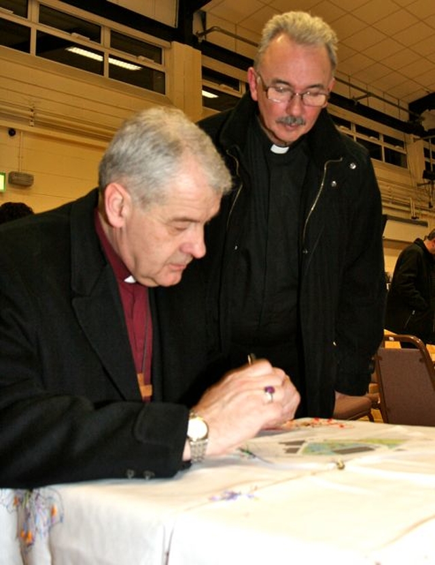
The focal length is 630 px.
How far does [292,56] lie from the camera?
6.28ft

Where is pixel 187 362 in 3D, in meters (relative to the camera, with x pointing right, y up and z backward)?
(-0.07, -0.20, -1.54)

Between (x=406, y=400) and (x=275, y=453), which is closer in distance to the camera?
(x=275, y=453)

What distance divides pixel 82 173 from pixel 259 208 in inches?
230

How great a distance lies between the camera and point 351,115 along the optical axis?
1209 centimetres

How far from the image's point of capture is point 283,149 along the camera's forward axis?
2102mm

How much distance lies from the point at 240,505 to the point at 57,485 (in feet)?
1.11

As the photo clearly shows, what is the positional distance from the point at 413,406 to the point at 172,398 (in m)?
2.29

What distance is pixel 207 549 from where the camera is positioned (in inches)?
30.1

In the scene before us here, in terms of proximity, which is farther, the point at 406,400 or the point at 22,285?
the point at 406,400

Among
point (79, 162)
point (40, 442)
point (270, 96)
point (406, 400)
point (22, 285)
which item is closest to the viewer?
point (40, 442)

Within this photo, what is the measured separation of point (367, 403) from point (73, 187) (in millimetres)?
4728

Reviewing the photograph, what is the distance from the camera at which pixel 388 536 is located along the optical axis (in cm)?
74

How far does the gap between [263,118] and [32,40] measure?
6.08 m

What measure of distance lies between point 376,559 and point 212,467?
0.46 m

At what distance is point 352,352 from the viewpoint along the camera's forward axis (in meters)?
2.25

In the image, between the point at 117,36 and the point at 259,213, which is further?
the point at 117,36

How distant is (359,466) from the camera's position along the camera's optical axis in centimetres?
107

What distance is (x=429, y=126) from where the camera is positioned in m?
14.4

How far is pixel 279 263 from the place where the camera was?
2.05 metres

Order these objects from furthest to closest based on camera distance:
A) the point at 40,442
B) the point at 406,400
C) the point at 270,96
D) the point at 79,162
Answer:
1. the point at 79,162
2. the point at 406,400
3. the point at 270,96
4. the point at 40,442

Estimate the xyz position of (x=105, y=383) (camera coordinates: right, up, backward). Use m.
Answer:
(-0.23, -0.21, -1.29)

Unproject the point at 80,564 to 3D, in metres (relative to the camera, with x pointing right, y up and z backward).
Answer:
(-0.20, -0.41, -0.92)
